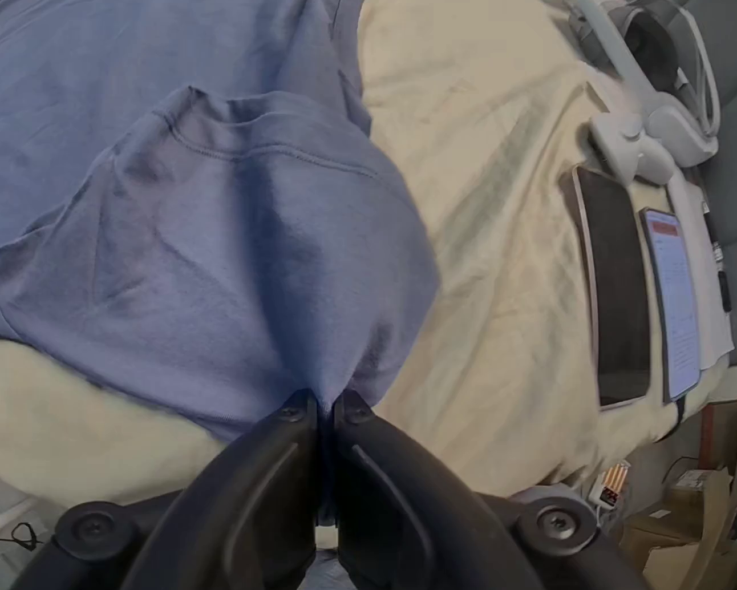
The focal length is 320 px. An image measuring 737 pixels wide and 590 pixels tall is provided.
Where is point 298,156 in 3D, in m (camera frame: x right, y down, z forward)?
(-0.026, -0.053, 0.114)

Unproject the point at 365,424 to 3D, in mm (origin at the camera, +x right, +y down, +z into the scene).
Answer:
(0, 35, 84)

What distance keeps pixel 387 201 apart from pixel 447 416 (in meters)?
0.10

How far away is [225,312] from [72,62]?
23.3 centimetres

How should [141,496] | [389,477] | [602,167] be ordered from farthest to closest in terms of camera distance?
1. [602,167]
2. [141,496]
3. [389,477]

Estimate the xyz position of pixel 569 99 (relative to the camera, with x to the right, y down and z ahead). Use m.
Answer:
(0.178, -0.157, 0.212)

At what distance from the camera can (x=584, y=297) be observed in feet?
0.55

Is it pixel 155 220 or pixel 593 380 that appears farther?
pixel 593 380

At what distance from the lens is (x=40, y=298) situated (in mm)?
90

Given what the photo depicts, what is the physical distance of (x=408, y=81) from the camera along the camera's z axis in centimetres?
17.6

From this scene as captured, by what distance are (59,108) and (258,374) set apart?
8.36 inches

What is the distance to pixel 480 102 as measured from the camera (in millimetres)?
186

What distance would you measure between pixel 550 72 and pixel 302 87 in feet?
0.79

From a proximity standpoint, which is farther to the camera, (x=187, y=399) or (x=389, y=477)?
(x=187, y=399)

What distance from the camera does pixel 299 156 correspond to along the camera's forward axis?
11.5 cm

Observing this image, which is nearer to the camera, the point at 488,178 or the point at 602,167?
the point at 488,178

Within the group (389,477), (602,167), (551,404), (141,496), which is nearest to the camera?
(389,477)

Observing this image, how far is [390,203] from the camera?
0.13 meters

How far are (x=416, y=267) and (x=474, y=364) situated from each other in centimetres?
5.3

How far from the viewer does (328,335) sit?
0.10m

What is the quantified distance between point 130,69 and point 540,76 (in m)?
0.32

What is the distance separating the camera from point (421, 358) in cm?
13.9

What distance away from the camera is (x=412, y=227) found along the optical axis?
0.13 meters
